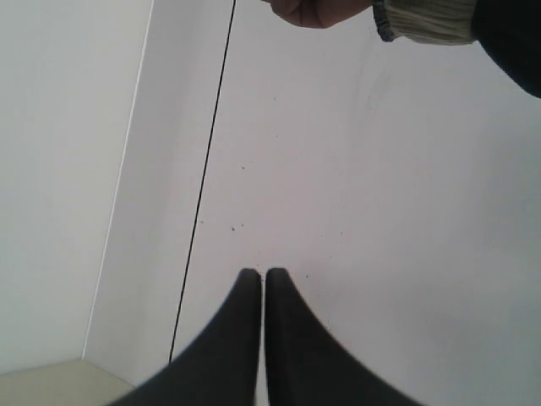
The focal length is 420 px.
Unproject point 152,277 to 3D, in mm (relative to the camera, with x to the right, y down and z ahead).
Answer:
(-276, 215, 988)

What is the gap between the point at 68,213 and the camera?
99.0 centimetres

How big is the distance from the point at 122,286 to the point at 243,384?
106.4 cm

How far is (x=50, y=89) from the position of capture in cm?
91.0

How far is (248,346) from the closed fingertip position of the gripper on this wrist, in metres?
0.04

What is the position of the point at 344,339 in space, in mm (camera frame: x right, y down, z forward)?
(129, 264, 719)

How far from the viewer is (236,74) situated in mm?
906

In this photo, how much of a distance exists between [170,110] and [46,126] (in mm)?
269

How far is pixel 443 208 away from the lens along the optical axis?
0.66 m

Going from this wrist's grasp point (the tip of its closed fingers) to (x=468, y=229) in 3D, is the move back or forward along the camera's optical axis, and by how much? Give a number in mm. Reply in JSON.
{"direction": "forward", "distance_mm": 519}

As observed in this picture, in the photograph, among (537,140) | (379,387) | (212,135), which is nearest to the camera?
(379,387)

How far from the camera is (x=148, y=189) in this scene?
102.3 cm

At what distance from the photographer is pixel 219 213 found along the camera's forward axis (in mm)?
895

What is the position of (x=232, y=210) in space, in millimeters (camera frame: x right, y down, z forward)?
(-79, 51, 878)

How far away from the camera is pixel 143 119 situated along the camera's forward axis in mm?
1052

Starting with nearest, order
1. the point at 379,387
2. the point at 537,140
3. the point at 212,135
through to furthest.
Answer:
the point at 379,387, the point at 537,140, the point at 212,135

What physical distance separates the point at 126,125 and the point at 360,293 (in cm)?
72.8

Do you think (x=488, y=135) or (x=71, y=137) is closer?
(x=488, y=135)

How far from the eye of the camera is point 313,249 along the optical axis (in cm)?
77.2

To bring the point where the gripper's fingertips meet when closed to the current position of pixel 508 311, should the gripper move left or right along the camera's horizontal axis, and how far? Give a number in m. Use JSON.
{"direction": "right", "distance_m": 0.342}

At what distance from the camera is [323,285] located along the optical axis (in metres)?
0.75

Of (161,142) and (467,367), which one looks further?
(161,142)

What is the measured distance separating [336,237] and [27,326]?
73.4cm

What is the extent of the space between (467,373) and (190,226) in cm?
59.7

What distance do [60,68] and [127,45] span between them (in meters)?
0.19

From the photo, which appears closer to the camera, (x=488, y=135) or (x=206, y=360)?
(x=206, y=360)

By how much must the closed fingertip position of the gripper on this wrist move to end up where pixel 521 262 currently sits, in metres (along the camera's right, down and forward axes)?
(0.359, 0.077, 0.479)
